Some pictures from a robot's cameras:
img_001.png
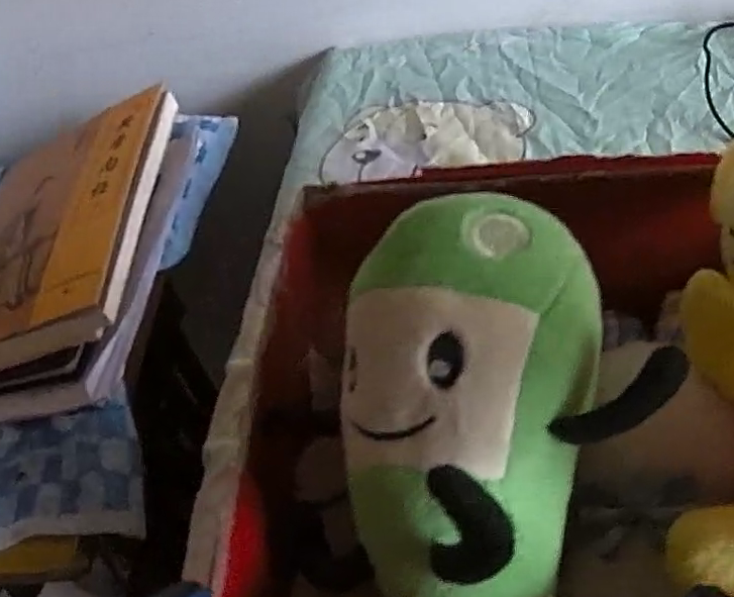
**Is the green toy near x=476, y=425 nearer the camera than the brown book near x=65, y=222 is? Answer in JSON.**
{"estimate": true}

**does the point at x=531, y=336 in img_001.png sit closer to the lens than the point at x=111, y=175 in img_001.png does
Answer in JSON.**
{"estimate": true}

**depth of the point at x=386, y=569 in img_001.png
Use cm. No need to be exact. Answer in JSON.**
{"estimate_cm": 19}

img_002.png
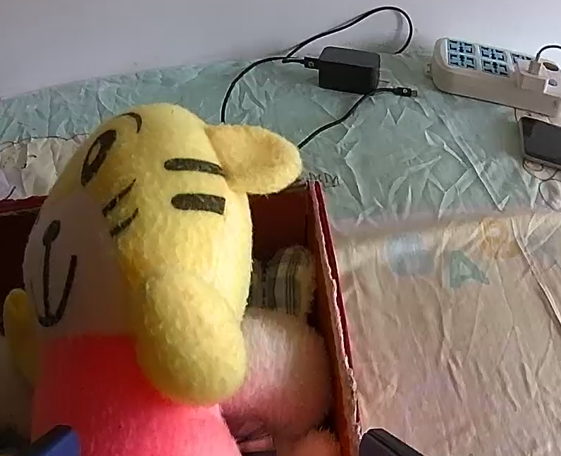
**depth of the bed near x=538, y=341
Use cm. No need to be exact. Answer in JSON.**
{"estimate_cm": 35}

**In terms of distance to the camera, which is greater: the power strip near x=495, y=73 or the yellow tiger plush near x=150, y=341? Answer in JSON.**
{"estimate": "power strip"}

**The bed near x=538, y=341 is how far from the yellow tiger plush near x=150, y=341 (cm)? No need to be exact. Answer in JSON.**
{"estimate_cm": 31}

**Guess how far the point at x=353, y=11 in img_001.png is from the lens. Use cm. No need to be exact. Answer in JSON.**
{"estimate_cm": 64}

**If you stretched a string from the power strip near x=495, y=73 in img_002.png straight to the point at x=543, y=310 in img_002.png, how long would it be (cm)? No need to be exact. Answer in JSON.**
{"estimate_cm": 31}

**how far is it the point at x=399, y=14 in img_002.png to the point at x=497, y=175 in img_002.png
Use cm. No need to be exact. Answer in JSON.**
{"estimate_cm": 26}

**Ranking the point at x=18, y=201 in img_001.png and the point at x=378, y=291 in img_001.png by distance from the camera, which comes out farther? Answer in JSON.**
{"estimate": "point at x=18, y=201 in img_001.png"}

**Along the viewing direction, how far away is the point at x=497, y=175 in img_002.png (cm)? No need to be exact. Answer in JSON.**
{"estimate_cm": 48}

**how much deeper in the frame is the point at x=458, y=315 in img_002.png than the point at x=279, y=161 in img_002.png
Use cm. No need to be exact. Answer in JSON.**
{"estimate_cm": 19}

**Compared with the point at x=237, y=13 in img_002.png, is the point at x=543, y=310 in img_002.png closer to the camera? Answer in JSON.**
{"estimate": true}

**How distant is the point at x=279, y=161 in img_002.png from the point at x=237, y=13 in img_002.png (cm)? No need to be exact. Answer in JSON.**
{"estimate_cm": 49}

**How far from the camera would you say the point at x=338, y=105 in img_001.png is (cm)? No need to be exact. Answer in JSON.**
{"estimate_cm": 59}

